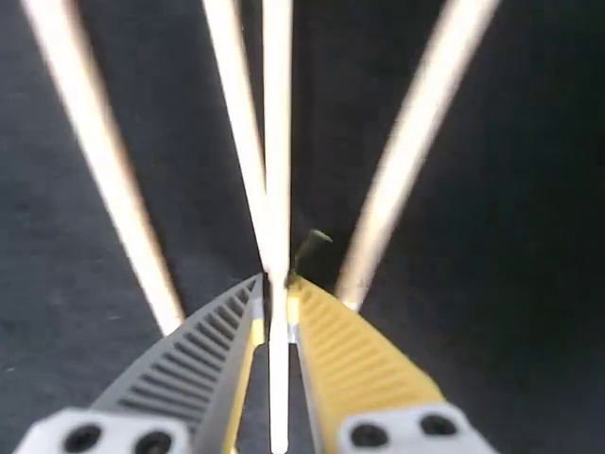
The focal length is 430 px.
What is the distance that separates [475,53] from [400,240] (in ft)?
0.16

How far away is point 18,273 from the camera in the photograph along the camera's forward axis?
12.2cm

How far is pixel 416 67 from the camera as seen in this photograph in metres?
0.10

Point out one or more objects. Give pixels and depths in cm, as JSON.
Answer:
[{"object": "held chopstick", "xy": [276, 142], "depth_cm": 10.2}]

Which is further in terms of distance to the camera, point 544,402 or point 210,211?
point 544,402

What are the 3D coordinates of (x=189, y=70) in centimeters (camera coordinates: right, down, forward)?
(-2.3, -3.4, 9.7)

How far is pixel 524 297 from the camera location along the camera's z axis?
123mm

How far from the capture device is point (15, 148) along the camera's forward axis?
0.10m

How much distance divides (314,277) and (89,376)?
8.2 centimetres

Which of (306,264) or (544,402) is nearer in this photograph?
(306,264)

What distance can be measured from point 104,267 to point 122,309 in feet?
0.05

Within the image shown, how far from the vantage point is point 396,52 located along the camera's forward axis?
94 millimetres

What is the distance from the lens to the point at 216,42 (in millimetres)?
94

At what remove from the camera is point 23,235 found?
11.6cm

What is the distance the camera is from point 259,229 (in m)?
0.11

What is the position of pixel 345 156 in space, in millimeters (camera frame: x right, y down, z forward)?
(13, -16, 105)

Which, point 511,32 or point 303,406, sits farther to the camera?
point 303,406

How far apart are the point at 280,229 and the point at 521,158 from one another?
0.202 ft
